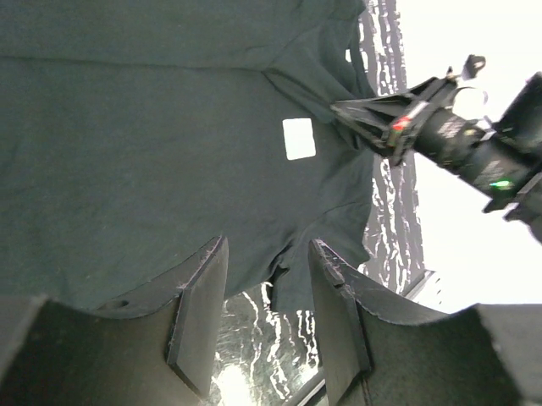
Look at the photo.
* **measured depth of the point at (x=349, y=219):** 49.7 cm.
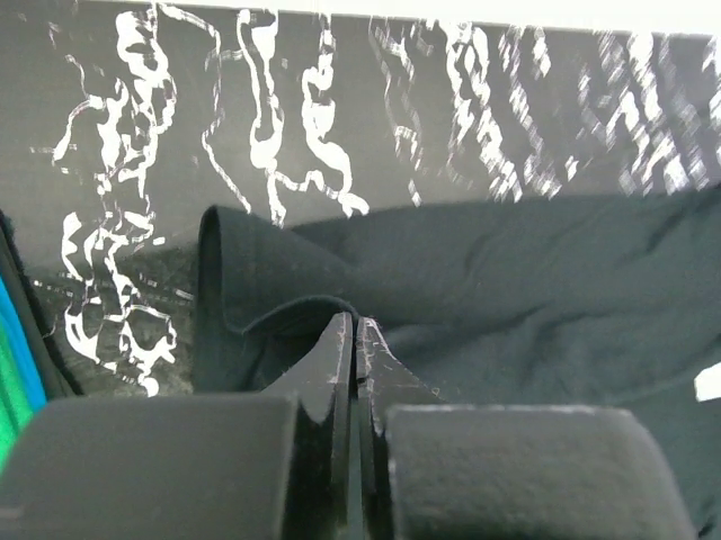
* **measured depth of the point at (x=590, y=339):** 36.4 cm.
